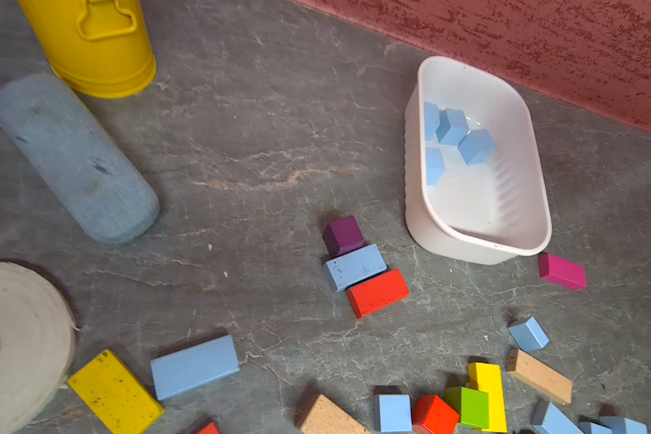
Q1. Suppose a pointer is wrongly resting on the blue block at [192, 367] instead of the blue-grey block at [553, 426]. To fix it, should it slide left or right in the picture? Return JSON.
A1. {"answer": "right"}

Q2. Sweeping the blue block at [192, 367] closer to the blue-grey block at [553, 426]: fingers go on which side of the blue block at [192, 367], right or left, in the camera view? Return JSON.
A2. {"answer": "left"}

